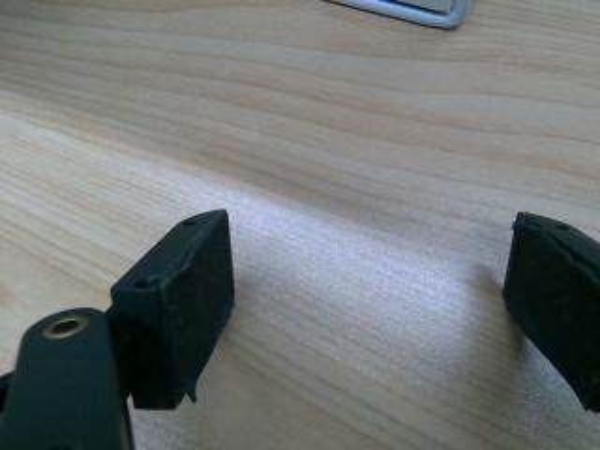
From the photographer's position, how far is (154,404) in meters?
0.07

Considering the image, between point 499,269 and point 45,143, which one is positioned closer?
point 499,269

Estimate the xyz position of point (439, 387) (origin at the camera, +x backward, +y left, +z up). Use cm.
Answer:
(-9.1, -3.2, -3.8)

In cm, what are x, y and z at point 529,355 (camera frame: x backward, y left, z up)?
(-9.3, -5.5, -3.1)

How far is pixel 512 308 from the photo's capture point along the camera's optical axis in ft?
0.31

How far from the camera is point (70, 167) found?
0.427 ft

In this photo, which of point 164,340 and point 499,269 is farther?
point 499,269

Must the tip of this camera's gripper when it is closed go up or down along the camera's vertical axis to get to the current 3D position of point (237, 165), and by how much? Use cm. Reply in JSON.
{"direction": "up", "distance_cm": 2.4}

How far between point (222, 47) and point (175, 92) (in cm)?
2.6

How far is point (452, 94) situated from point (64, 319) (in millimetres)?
126

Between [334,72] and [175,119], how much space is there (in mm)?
56

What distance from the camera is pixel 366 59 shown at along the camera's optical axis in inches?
5.70

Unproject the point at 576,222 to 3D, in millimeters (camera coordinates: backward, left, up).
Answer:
(-108, -79, 1)

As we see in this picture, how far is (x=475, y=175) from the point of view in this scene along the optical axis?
4.66 inches

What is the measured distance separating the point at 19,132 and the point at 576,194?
0.17m

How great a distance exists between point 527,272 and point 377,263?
1.50 inches

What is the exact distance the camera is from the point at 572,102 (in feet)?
0.42

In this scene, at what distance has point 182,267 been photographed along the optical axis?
6.9cm

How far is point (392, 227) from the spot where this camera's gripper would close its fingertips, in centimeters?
0.9

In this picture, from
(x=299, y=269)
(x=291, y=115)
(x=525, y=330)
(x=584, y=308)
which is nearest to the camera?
(x=584, y=308)

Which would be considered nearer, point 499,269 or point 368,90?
point 499,269

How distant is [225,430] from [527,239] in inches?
3.01

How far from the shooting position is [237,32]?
15.6 centimetres

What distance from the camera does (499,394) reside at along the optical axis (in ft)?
0.29

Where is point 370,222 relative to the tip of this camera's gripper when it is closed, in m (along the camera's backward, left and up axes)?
(-0.002, -0.001, 0.007)

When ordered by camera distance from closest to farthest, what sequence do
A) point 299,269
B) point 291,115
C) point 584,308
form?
point 584,308 < point 299,269 < point 291,115

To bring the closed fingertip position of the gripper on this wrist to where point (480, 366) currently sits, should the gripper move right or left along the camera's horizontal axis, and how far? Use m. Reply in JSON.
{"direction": "right", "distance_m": 0.024}
